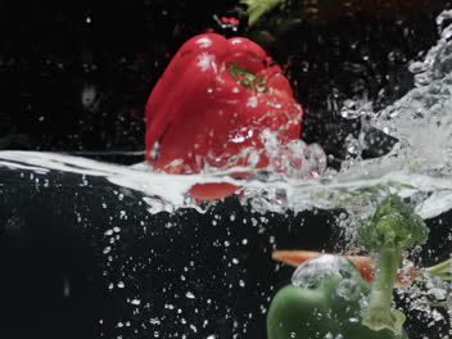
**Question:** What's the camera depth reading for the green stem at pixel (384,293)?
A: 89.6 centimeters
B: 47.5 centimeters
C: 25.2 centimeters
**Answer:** B

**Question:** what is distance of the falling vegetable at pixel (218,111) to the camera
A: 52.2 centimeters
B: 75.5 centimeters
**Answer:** A

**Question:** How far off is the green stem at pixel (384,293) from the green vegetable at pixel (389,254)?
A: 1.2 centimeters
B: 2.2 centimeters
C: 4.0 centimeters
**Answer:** B

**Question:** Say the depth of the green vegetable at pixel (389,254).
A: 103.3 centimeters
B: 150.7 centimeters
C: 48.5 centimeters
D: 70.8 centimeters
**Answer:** C

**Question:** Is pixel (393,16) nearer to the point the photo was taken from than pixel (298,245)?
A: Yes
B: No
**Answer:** B

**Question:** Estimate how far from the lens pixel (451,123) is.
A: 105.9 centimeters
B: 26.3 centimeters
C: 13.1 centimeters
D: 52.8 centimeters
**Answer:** D

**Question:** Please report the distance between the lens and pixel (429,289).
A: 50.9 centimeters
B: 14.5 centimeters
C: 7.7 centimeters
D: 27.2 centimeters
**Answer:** A

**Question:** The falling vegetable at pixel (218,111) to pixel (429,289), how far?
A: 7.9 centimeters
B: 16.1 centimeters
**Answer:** B

